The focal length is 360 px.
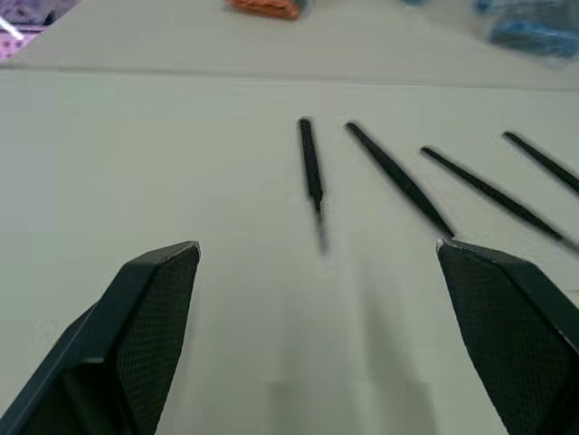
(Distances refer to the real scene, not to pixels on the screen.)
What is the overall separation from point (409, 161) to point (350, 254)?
8.4 centimetres

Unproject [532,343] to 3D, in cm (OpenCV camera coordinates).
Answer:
(4.4, 2.3, 6.3)

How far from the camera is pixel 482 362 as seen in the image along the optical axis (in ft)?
0.261

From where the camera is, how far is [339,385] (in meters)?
0.127

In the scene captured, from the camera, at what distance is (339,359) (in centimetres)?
13.4

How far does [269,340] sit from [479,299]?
0.082 meters

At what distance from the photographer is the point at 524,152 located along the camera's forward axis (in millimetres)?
225

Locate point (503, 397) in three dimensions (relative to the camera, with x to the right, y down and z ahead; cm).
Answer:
(4.4, 3.7, 7.2)

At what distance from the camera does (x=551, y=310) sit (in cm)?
6.2

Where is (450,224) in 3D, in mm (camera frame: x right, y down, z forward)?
(83, 4, 182)

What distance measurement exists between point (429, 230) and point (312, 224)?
2.31 inches

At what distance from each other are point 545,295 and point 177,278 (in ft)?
0.251

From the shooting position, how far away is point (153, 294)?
0.069 m

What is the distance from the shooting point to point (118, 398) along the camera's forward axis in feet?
0.192

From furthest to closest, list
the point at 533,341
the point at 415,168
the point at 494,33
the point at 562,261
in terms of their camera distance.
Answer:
the point at 494,33 > the point at 415,168 > the point at 562,261 > the point at 533,341

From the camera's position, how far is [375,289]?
15.4 centimetres

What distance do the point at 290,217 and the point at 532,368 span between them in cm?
13.0

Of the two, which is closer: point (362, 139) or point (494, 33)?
point (362, 139)

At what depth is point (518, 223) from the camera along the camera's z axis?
0.184m

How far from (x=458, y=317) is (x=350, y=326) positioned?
57 millimetres

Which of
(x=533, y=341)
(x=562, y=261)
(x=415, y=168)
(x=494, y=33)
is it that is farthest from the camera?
(x=494, y=33)

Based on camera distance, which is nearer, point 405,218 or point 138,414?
point 138,414

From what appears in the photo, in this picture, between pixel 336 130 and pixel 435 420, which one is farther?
pixel 336 130
